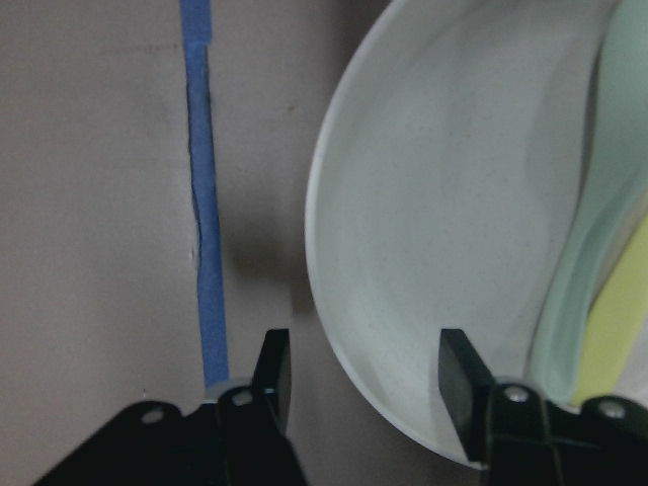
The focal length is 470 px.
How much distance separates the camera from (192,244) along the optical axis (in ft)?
0.612

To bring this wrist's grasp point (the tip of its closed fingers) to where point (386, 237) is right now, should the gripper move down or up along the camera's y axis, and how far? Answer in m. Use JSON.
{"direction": "up", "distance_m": 0.040}

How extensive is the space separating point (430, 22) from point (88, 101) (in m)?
0.123

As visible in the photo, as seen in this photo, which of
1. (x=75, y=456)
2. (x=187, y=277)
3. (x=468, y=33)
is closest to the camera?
(x=75, y=456)

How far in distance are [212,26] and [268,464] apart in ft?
0.469

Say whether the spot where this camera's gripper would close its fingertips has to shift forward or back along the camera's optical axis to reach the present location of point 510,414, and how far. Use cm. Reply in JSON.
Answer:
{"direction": "back", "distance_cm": 5.7}

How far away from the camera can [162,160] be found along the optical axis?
0.176 meters

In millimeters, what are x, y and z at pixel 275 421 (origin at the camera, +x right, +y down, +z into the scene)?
(-12, 38, 100)

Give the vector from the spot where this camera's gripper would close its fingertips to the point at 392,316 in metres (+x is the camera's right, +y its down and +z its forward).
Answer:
(0.014, -0.007, 0.040)

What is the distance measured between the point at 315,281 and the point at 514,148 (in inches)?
3.66

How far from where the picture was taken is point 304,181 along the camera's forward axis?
182 mm

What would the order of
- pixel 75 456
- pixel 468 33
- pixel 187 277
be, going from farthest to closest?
pixel 187 277 > pixel 468 33 > pixel 75 456

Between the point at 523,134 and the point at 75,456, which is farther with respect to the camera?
the point at 523,134

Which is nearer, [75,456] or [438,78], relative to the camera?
[75,456]

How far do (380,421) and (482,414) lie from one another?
0.114 metres

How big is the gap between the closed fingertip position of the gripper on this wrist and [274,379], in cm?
4.7

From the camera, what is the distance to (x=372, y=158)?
18.0cm

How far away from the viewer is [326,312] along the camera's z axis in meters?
0.173

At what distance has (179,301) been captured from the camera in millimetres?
193

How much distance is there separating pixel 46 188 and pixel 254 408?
0.127 meters

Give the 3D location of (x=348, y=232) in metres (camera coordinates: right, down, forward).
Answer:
(0.006, -0.004, 0.184)

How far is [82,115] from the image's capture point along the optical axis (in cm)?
17.0

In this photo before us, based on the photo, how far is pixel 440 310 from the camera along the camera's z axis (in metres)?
0.202

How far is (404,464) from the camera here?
226 mm

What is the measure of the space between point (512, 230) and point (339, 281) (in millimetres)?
74

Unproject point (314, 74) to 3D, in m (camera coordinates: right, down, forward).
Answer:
(-0.006, -0.060, 0.170)

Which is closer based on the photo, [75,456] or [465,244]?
[75,456]
